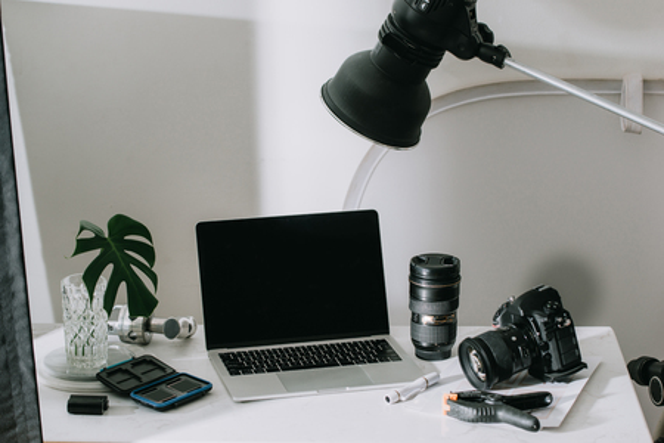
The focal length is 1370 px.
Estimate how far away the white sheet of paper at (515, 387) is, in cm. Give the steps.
Edges: (407, 402), (582, 390)
Real size ~ 26.9 cm
Apparent size = sqrt((582 - 407)**2 + (402 - 390)**2) = 175 px
Depth = focal length * real size / apparent size = 1370 * 26.9 / 175 = 210.6 cm
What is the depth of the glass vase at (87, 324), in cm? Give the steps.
Edges: (81, 274), (82, 374)
Real size ~ 15.7 cm
Apparent size = sqrt((82 - 81)**2 + (374 - 274)**2) = 100 px
Depth = focal length * real size / apparent size = 1370 * 15.7 / 100 = 215.1 cm
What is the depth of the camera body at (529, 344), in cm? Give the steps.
Edges: (459, 362), (574, 324)
Real size ~ 18.5 cm
Apparent size = sqrt((574 - 459)**2 + (362 - 324)**2) = 121 px
Depth = focal length * real size / apparent size = 1370 * 18.5 / 121 = 209.5 cm
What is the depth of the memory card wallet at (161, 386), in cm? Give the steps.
Edges: (96, 374), (212, 388)
Real size ~ 17.8 cm
Apparent size = sqrt((212 - 96)**2 + (388 - 374)**2) = 117 px
Depth = focal length * real size / apparent size = 1370 * 17.8 / 117 = 208.4 cm
